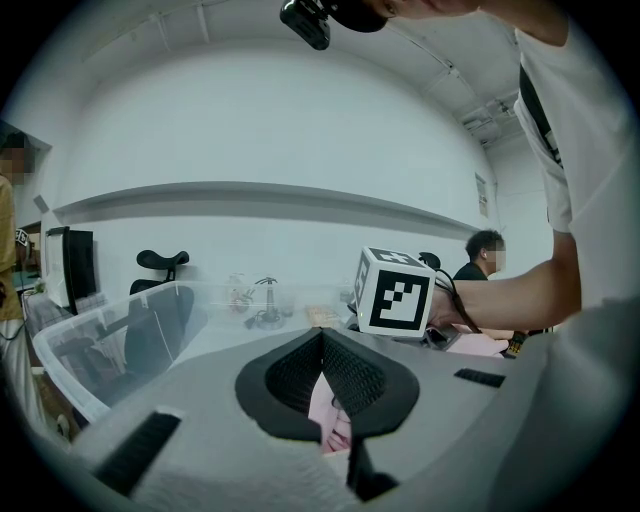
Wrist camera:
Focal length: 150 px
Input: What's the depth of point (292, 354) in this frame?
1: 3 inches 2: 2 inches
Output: 1
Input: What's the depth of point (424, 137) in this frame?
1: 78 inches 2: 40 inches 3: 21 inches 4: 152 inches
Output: 2
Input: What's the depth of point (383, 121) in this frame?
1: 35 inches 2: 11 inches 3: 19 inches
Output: 1
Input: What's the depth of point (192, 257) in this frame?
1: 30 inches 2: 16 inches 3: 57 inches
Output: 1
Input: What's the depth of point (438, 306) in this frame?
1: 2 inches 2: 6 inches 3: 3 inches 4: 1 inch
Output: 2
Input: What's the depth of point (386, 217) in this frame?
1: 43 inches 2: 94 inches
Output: 1
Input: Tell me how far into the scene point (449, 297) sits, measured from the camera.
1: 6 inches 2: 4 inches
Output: 1
